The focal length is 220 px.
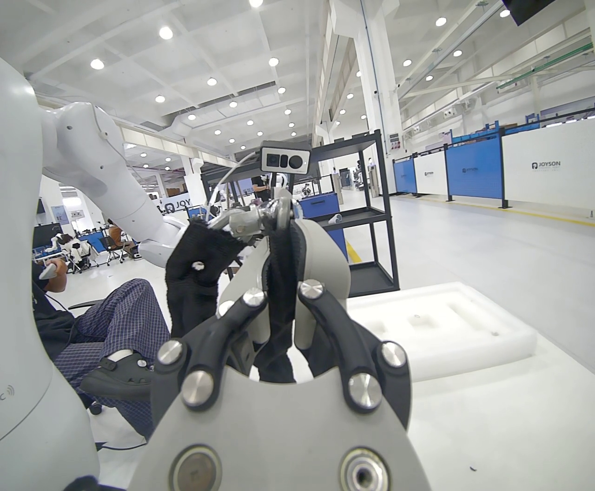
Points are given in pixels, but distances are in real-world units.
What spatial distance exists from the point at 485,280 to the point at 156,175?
20.130ft

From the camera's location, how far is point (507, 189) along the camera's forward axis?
9.340ft

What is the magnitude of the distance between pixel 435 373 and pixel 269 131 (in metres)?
6.728

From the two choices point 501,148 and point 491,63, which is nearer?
point 501,148

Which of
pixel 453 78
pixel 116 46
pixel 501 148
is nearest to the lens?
pixel 501 148

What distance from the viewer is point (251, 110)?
232.89 inches

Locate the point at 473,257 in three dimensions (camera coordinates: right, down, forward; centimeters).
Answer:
(164.9, 18.8, 192.0)

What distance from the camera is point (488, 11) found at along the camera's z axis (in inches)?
125.68

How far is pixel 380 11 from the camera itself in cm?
347.8

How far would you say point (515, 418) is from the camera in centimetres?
24.9

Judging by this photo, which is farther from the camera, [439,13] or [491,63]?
[491,63]

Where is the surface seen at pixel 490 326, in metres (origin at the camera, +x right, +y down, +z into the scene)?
(0.347, 0.155, 0.362)

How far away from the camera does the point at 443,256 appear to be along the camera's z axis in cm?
206.3

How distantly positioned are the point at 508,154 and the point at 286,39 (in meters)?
4.084

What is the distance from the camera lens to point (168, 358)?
0.069 m

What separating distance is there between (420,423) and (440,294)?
29.4 centimetres

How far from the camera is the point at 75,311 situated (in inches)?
32.14

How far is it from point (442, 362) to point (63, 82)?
568.2cm

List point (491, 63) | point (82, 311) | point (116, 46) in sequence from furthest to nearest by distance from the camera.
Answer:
point (491, 63)
point (116, 46)
point (82, 311)

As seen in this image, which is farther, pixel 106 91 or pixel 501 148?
pixel 106 91

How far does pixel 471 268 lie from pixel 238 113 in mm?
6165

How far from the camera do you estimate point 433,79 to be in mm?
5271

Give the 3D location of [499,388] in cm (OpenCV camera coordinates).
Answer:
(30.6, 22.1, 29.5)
